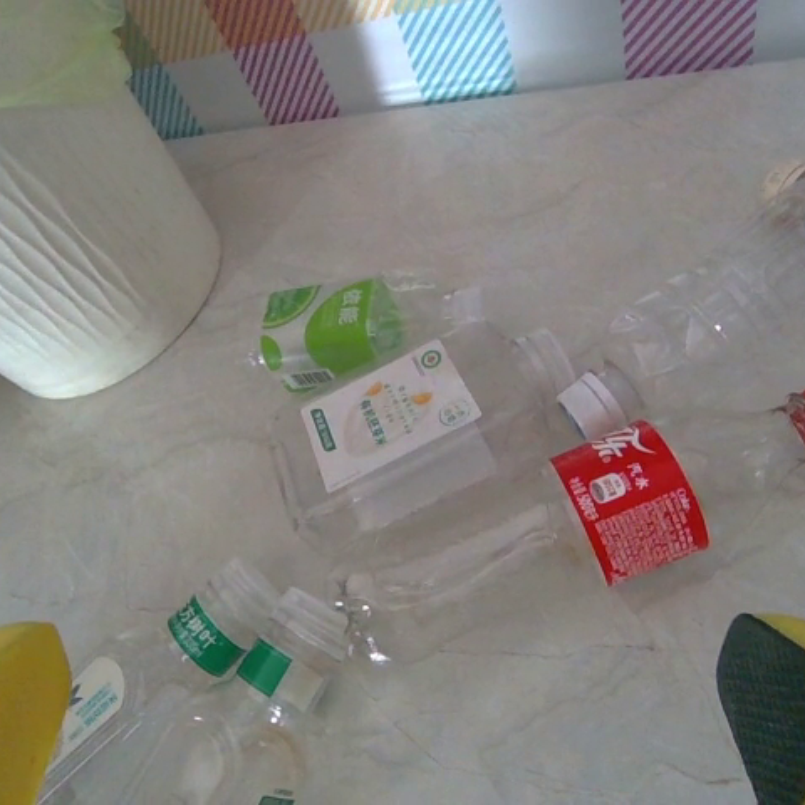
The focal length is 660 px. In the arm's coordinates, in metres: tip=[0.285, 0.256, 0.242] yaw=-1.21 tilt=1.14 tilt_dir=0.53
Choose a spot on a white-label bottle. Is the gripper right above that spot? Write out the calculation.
White-label bottle: pixel (388, 418)
Spot straight below the gripper: below the image
Offset right in the image ≈ -0.062 m
Offset up in the image ≈ 0.174 m
Image right, in the arm's axes = (cos(yaw), sin(yaw)) = (cos(-1.21), sin(-1.21)) = (0.353, -0.936)
Image up, in the arm's axes = (-sin(yaw), cos(yaw)) = (0.936, 0.353)
Move = offset right × image right + offset up × image up = -0.062 × (0.353, -0.936) + 0.174 × (0.936, 0.353) = (0.141, 0.119) m
Goal = tip + move = (0.285, 0.256) + (0.141, 0.119) = (0.426, 0.375) m
Length of the move = √(0.141² + 0.119²) = 0.185 m
Lined up (within 0.02 m)? 0.185 ≥ 0.02, so no
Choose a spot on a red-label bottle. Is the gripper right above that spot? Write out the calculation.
Red-label bottle: pixel (626, 503)
Spot straight below the gripper: below the image
Offset right in the image ≈ 0.042 m
Offset up in the image ≈ 0.101 m
Image right, in the arm's axes = (cos(yaw), sin(yaw)) = (cos(-1.21), sin(-1.21)) = (0.353, -0.936)
Image up, in the arm's axes = (-sin(yaw), cos(yaw)) = (0.936, 0.353)
Move = offset right × image right + offset up × image up = 0.042 × (0.353, -0.936) + 0.101 × (0.936, 0.353) = (0.109, -0.004) m
Goal = tip + move = (0.285, 0.256) + (0.109, -0.004) = (0.394, 0.252) m
Length of the move = √(0.109² + (-0.004)²) = 0.109 m
Lined up (within 0.02 m)? 0.109 ≥ 0.02, so no
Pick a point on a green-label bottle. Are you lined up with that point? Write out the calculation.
Green-label bottle: pixel (332, 322)
Spot straight below the gripper: below the image
Offset right in the image ≈ -0.094 m
Offset up in the image ≈ 0.247 m
Image right, in the arm's axes = (cos(yaw), sin(yaw)) = (cos(-1.21), sin(-1.21)) = (0.353, -0.936)
Image up, in the arm's axes = (-sin(yaw), cos(yaw)) = (0.936, 0.353)
Move = offset right × image right + offset up × image up = -0.094 × (0.353, -0.936) + 0.247 × (0.936, 0.353) = (0.198, 0.175) m
Goal = tip + move = (0.285, 0.256) + (0.198, 0.175) = (0.483, 0.431) m
Length of the move = √(0.198² + 0.175²) = 0.264 m
Lined up (within 0.02 m)? 0.264 ≥ 0.02, so no
